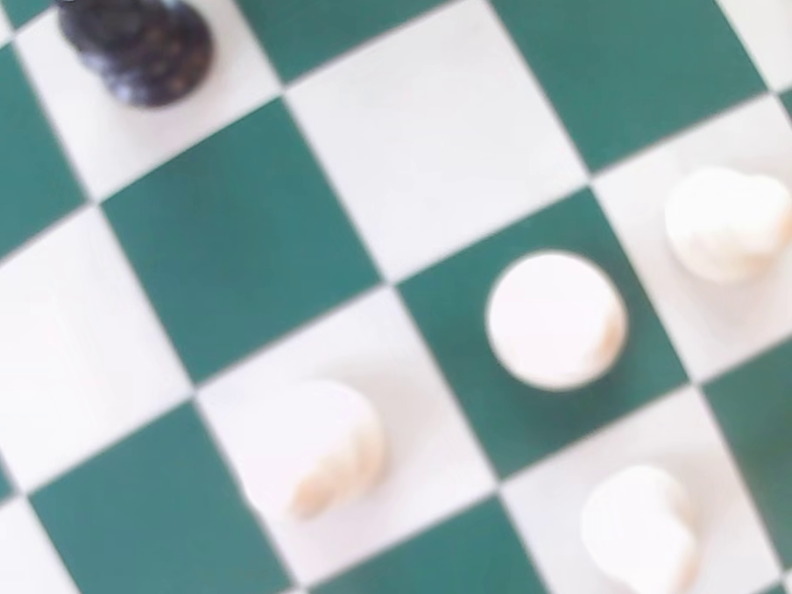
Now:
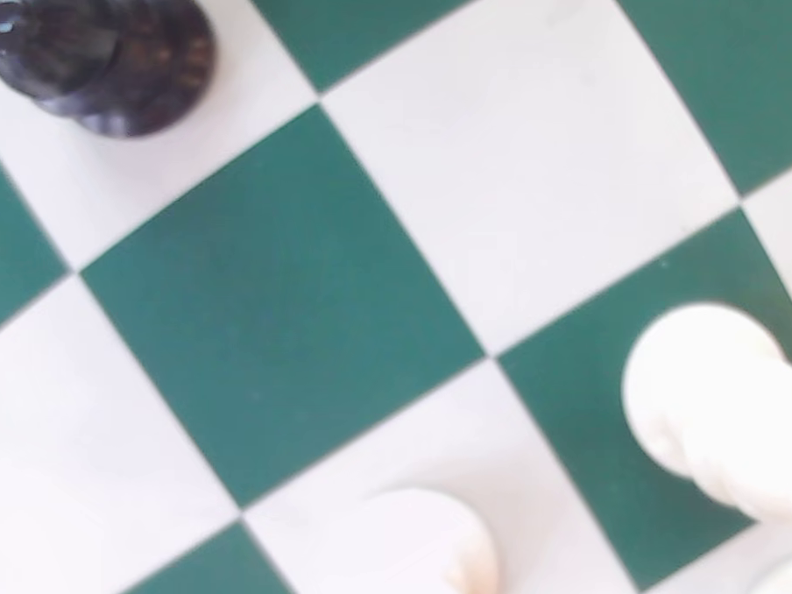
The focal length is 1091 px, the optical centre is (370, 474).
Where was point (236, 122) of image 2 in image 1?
[222, 104]
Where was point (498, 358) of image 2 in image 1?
[395, 286]
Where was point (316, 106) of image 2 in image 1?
[281, 97]
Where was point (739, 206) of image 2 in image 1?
[588, 184]
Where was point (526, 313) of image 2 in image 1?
[419, 253]
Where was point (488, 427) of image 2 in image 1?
[384, 338]
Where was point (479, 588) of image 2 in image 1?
[368, 467]
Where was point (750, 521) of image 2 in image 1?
[591, 430]
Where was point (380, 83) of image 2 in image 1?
[330, 82]
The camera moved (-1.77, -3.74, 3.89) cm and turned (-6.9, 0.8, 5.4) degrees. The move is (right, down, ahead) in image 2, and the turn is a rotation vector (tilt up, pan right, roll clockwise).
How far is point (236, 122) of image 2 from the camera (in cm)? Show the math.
Match in image 1: (222, 104)
Lens distortion: too large to triangulate
Depth ≈ 12.4 cm
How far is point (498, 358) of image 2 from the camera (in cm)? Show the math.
Match in image 1: (395, 286)
Lens distortion: small
Corrected for the turn = (395, 286) rotated by (6.9, -0.8, -5.4) degrees = (356, 147)
Disparity in y = 147 − 358 = -211 px
Pixels from centre = 147 − 474 = -327 px
Depth = (focal length × move down − pixels from centre × move ahead) / disparity = (1091 × (-3.74) − (-327) × 3.89) / (-211) = (-4080.34 − (-1272.03)) / (-211) = -2808.31 / (-211) = 13.3 cm
